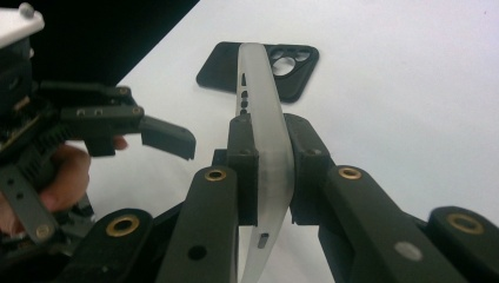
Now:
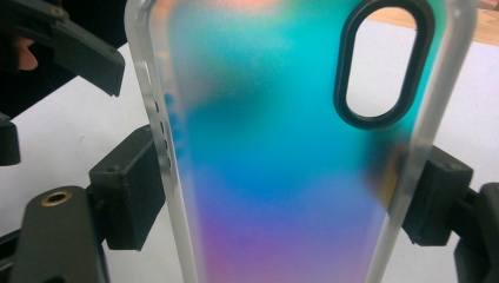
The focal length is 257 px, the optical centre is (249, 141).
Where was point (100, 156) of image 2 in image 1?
hidden
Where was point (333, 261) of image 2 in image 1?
hidden
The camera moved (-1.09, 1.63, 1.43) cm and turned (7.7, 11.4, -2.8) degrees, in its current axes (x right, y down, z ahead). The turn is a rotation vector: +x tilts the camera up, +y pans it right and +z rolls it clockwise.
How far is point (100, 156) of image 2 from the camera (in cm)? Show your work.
Match in image 1: hidden, so can't triangulate
Estimated depth ≈ 30.5 cm
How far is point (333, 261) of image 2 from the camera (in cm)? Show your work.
Match in image 1: hidden, so can't triangulate
Estimated depth ≈ 9.2 cm
